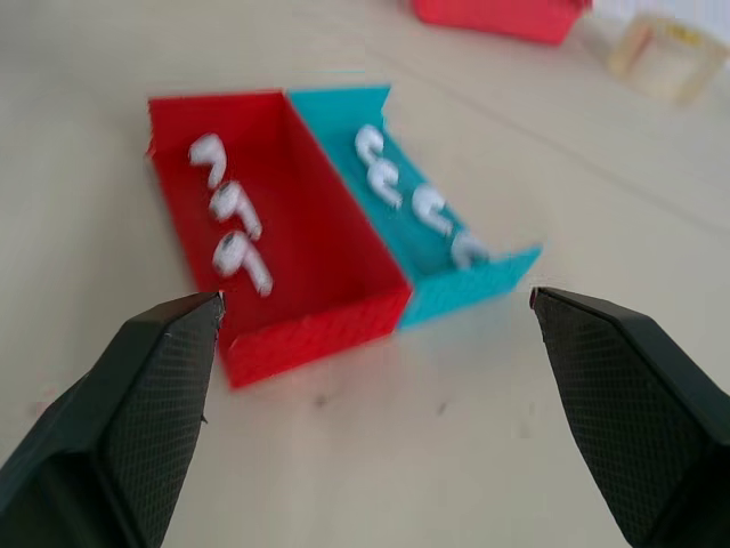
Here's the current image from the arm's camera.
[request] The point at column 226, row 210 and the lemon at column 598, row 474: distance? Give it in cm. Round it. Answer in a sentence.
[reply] I can't answer that: there isn't a lemon in the photo.
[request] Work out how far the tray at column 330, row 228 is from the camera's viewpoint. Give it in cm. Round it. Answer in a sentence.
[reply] Its depth is about 24 centimetres.
